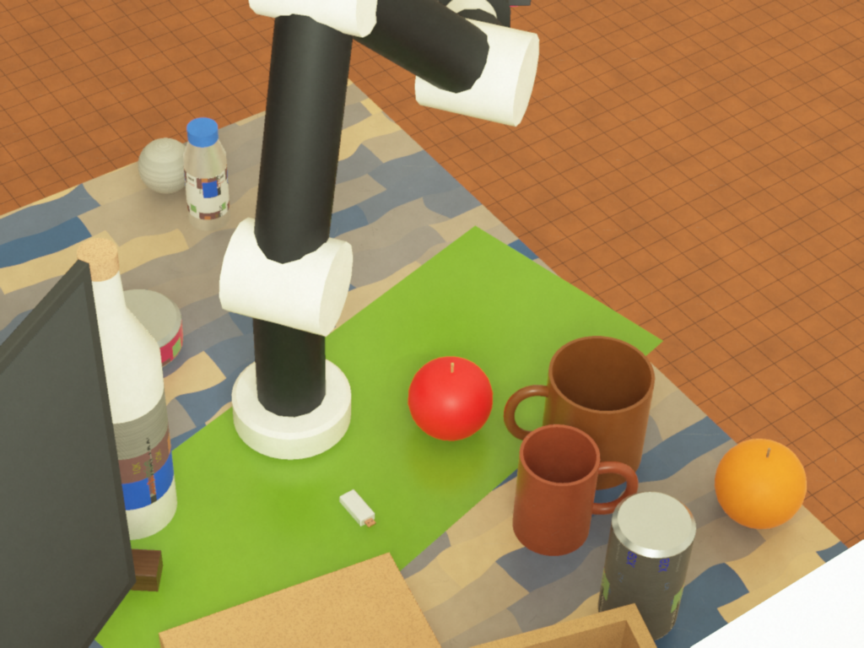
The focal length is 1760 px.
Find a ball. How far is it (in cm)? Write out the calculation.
Location: (163, 165)
Edges: (161, 138), (161, 192)
Span in the image = 192 − 138 = 54 px
Physical span ≈ 5.5 cm
Distance from the camera = focal length × physical span / span in the image = 1760 × 5.5 / 54 = 179.3 cm
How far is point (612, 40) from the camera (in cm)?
339.7
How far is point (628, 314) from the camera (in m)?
2.87
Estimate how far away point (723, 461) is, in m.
1.51
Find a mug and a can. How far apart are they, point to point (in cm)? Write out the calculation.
Mug: pixel (558, 505), depth ≈ 145.5 cm
Can: pixel (648, 558), depth ≈ 136.0 cm
Difference across the image ≈ 7.1 cm
Depth difference = 145.5 − 136.0 = 9.5 cm
Straight-line distance = √(difference across the image² + depth difference²) = √(7.1² + 9.5²) = 11.9 cm
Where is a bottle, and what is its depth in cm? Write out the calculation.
Location: (206, 176)
Edges: (185, 175), (226, 172)
Span in the image = √((226 − 185)² + (175 − 172)²) = 41 px
Physical span ≈ 4.1 cm
Distance from the camera = focal length × physical span / span in the image = 1760 × 4.1 / 41 = 176.0 cm
